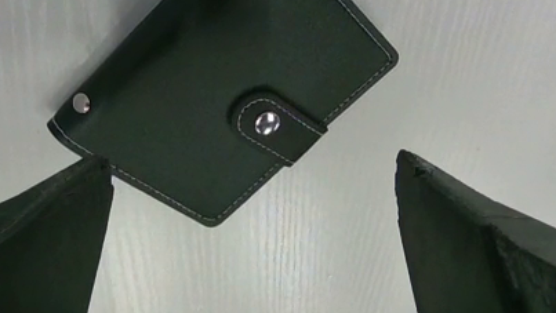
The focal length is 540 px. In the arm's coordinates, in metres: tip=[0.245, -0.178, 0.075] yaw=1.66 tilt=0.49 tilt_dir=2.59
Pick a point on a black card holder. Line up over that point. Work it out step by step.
Black card holder: pixel (235, 73)
Going straight down, the gripper lands at: (209, 91)
Gap right in the picture ≈ 0.010 m
Gap up in the picture ≈ 0.006 m
Picture right, in the arm's axes = (cos(yaw), sin(yaw)) = (cos(1.66), sin(1.66)) = (-0.089, 0.996)
Picture up, in the arm's axes = (-sin(yaw), cos(yaw)) = (-0.996, -0.089)
Move = gap right · picture right + gap up · picture up = 0.010 · (-0.089, 0.996) + 0.006 · (-0.996, -0.089) = (-0.007, 0.009) m
Goal = tip + move = (0.245, -0.178) + (-0.007, 0.009) = (0.238, -0.169) m
Length of the move = √((-0.007)² + 0.009²) = 0.011 m
Lined up before moving (within 0.02 m)? 0.011 < 0.02, so yes
